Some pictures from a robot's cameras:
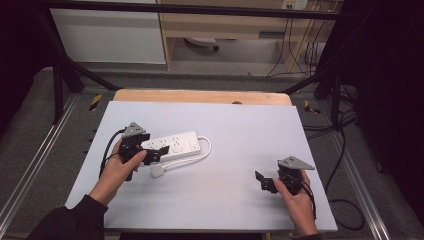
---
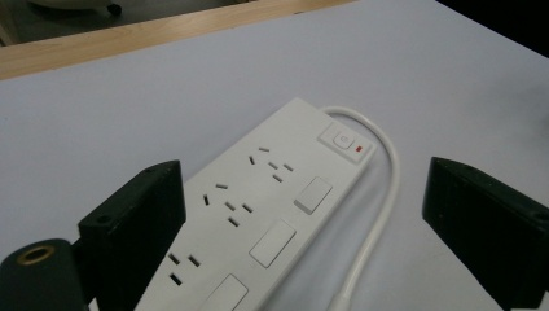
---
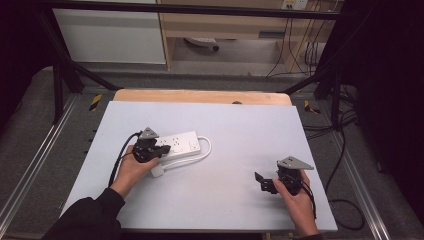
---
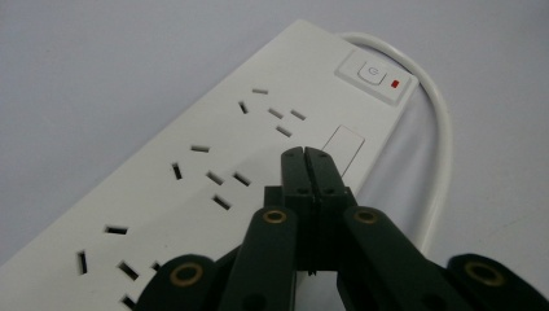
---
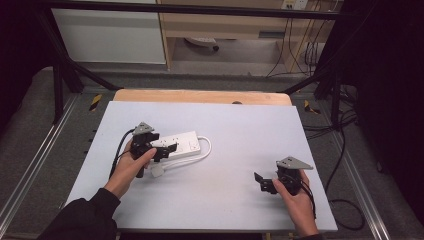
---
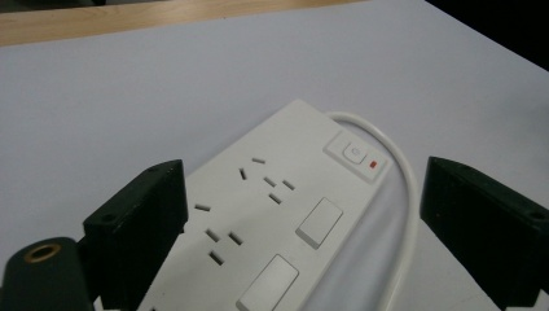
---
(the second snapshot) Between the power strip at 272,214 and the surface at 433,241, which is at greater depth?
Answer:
surface at 433,241
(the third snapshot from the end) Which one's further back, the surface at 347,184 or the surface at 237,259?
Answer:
surface at 347,184
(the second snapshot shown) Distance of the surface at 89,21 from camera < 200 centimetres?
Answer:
yes
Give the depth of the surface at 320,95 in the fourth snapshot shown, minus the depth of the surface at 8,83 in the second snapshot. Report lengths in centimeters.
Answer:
-10.9
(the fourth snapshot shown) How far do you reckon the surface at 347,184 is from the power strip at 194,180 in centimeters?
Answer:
6.2
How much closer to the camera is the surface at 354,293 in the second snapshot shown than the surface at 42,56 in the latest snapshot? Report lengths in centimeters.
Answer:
4.6
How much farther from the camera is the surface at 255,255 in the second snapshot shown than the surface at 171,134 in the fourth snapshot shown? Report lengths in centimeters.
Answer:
3.7
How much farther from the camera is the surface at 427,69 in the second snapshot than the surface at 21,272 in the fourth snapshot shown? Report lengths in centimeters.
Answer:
26.6
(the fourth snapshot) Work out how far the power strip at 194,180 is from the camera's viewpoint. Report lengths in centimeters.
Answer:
11.4
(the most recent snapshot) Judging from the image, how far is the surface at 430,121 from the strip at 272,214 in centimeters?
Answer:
20.6
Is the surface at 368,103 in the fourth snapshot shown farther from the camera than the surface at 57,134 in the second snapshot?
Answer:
no
